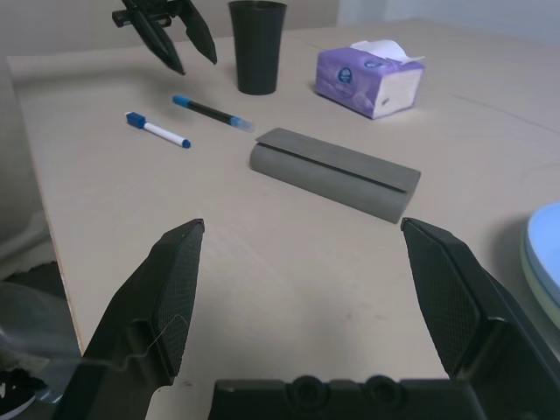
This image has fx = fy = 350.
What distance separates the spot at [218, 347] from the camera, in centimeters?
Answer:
The depth of the spot at [218, 347] is 20.8 cm.
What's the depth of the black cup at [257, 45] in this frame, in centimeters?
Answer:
The black cup at [257, 45] has a depth from the camera of 48.2 cm.
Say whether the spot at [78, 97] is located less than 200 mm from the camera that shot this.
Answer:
no
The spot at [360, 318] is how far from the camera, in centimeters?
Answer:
The distance between the lens and the spot at [360, 318] is 22.8 cm.
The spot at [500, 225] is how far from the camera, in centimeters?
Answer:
From the lens, the spot at [500, 225] is about 31.1 cm away.
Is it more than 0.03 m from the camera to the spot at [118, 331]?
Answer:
yes
